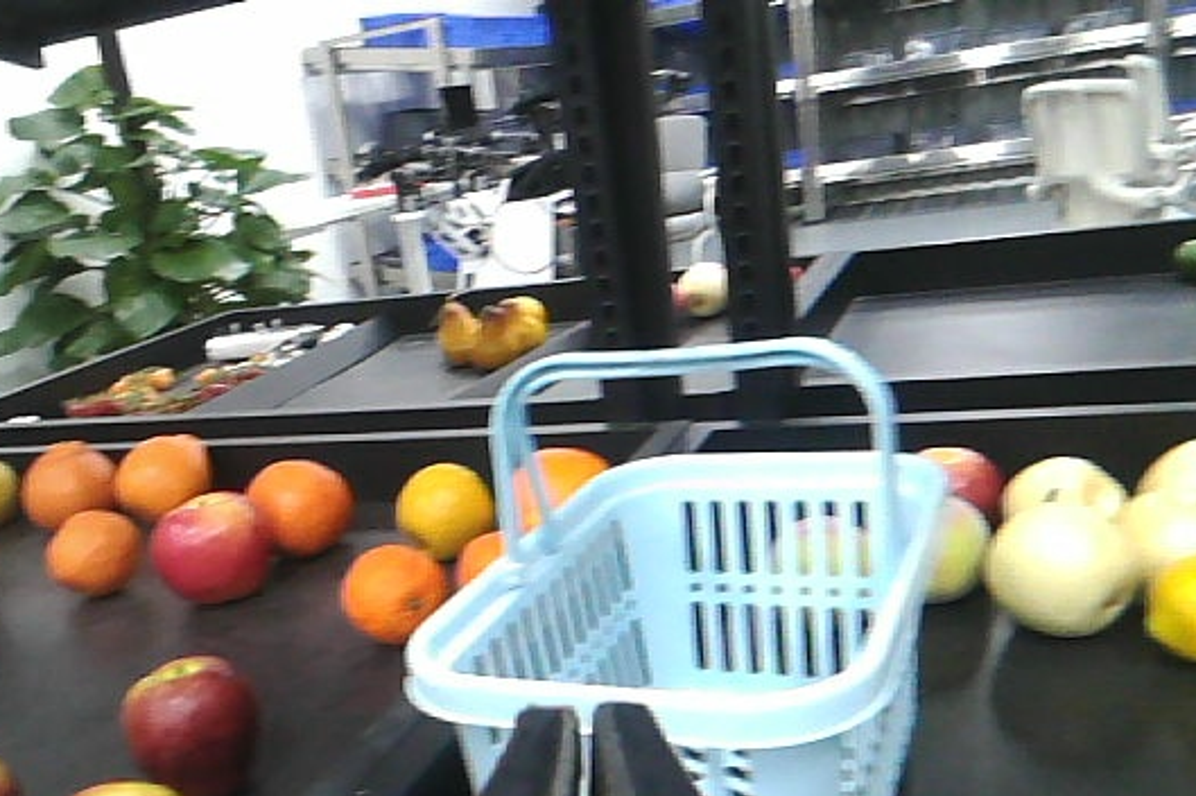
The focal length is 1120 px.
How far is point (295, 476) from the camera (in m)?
1.030
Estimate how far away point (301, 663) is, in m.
0.835
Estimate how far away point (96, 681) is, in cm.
86.0
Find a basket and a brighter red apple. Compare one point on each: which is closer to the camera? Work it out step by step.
Basket: at (733, 593), depth ≈ 66.5 cm
Brighter red apple: at (211, 541), depth ≈ 94.1 cm
Compare the depths: 66.5 < 94.1
Closer to the camera: basket
